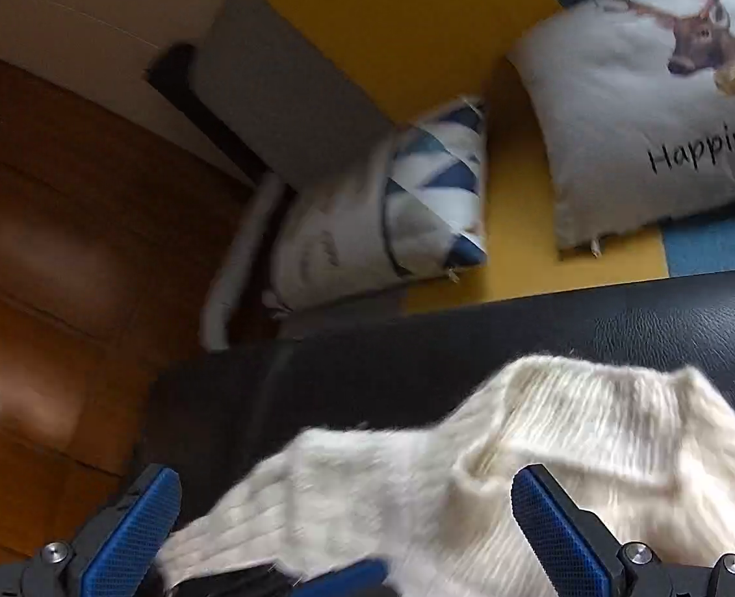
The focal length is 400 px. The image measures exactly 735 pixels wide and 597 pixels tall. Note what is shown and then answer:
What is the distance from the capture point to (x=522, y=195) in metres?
0.492

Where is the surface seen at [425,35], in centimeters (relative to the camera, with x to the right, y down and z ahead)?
(9.8, -42.2, 53.2)

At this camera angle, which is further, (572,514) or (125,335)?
(125,335)

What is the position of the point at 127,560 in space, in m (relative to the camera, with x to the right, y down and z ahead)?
(-0.054, 0.057, 0.063)

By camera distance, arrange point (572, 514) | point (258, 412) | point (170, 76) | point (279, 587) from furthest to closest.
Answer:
point (170, 76) → point (258, 412) → point (279, 587) → point (572, 514)

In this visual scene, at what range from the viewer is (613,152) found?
333mm

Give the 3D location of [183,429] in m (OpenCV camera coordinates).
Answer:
(-0.214, 0.149, 0.412)

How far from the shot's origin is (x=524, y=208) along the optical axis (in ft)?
1.575

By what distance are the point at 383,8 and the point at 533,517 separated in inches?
26.52

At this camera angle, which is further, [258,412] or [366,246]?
[366,246]

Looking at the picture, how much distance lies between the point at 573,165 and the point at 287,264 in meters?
0.448

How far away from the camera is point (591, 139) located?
0.343 m

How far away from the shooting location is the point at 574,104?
0.346 m

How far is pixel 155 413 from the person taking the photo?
0.507 m

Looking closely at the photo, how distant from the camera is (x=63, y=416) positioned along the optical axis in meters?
0.874

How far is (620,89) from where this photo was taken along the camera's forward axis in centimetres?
30.6

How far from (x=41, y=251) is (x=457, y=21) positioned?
122.0 centimetres

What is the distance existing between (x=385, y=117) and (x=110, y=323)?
98.0 cm

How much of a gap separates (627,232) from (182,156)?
143.0cm

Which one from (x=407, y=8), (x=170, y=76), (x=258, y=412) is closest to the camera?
(x=258, y=412)

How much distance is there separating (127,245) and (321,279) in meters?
0.891

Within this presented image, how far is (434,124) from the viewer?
575 millimetres
